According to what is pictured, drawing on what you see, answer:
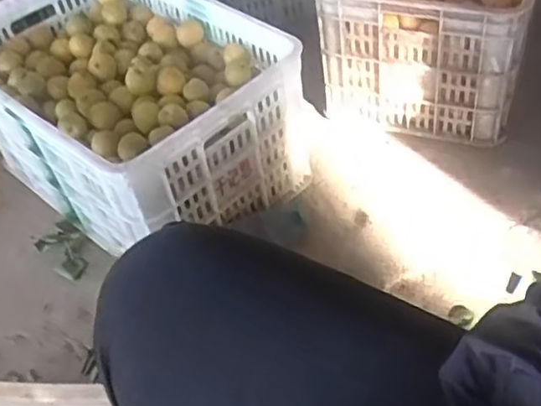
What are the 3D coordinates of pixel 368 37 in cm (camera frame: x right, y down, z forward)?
(14.2, -23.9, 92.2)

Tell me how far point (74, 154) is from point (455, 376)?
0.60 meters

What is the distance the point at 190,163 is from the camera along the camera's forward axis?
0.83 meters

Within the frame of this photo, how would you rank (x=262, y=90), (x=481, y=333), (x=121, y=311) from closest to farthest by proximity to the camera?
(x=481, y=333), (x=121, y=311), (x=262, y=90)

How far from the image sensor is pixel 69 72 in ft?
3.25

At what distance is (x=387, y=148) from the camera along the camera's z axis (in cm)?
105.6

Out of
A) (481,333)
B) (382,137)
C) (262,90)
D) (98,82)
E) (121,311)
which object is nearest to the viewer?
(481,333)

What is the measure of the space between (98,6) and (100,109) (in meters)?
0.27

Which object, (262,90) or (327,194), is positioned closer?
(262,90)

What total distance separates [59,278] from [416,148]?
0.58 metres

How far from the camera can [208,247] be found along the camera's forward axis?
425 mm

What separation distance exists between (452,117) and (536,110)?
5.38 inches

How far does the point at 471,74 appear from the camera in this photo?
894 mm

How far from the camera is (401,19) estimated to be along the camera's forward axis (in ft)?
2.84

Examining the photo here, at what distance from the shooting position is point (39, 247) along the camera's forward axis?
1016mm

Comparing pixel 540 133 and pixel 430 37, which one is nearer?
pixel 430 37

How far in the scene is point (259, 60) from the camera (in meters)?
0.92

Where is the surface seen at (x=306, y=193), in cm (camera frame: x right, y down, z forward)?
(5.6, -1.5, 99.9)

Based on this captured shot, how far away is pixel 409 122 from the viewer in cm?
102.6

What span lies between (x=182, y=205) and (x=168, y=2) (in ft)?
1.07

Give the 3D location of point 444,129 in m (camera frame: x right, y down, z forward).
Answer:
(0.278, -0.117, 1.008)

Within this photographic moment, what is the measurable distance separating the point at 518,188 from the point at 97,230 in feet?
2.13

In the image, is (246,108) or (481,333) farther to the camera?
(246,108)
